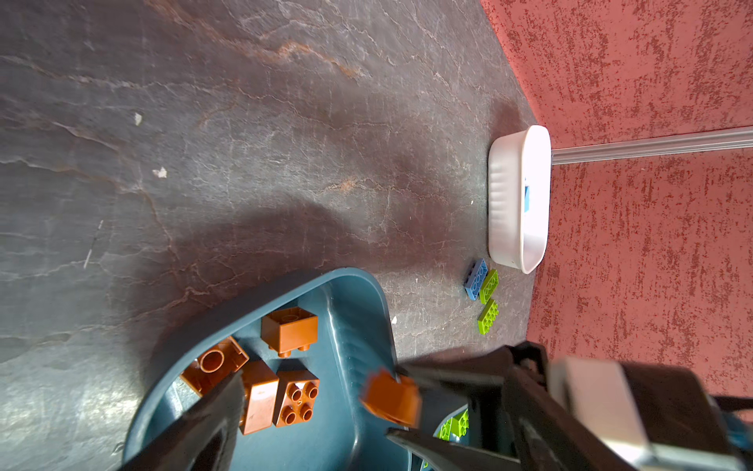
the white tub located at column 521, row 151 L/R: Right.
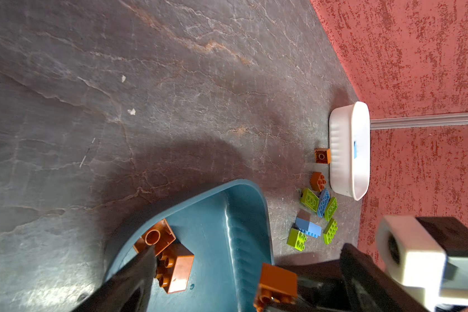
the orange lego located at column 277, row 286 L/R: Right.
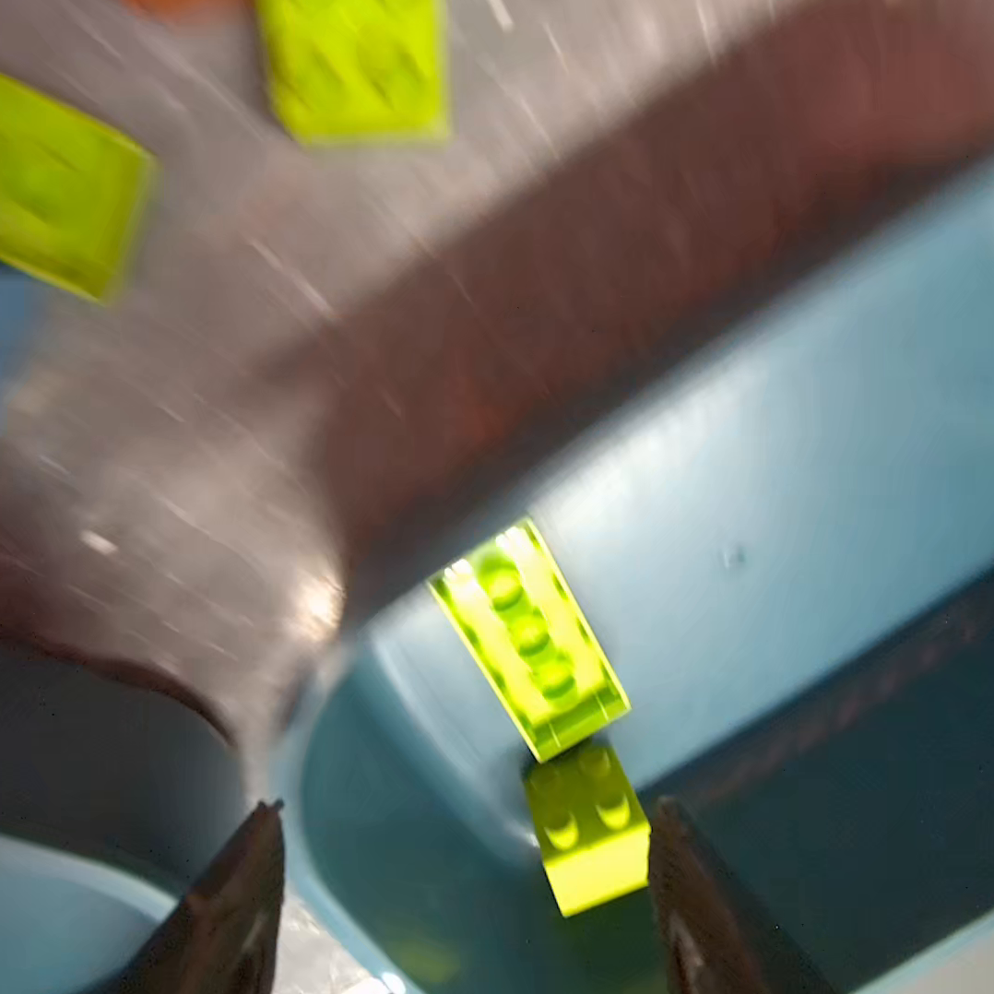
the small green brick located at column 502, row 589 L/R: Right.
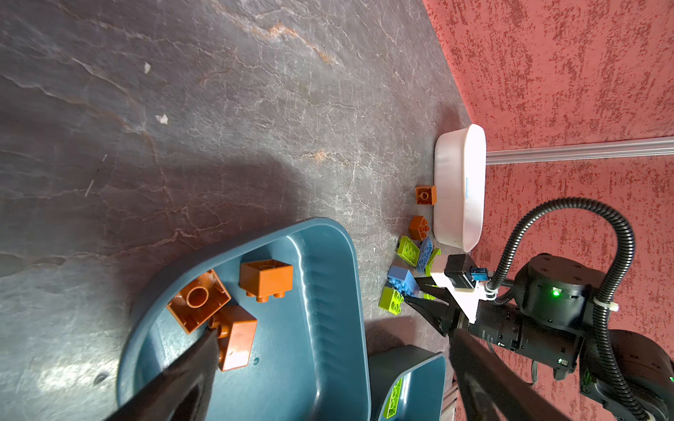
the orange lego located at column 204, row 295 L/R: Left.
